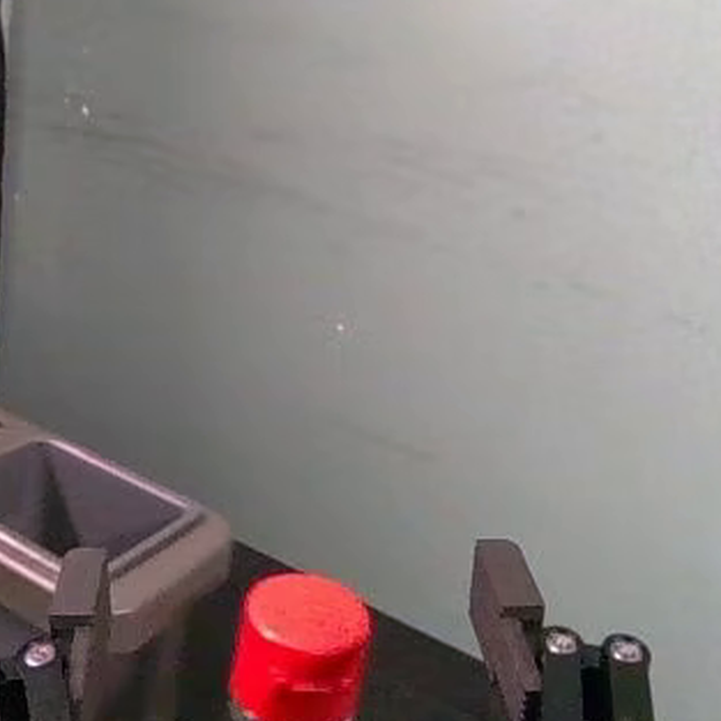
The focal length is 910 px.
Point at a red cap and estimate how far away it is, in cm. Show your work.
Position in the image: (300, 655)
Endpoints: (235, 647), (365, 668)
Size in pixels = √((365 − 235)² + (668 − 647)²) = 132 px
Actual size ≈ 3.0 cm
Depth = focal length × actual size / size in pixels = 910 × 3.0 / 132 = 20.7 cm
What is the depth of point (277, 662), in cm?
20.0
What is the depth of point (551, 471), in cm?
72.9
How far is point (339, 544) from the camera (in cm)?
84.6
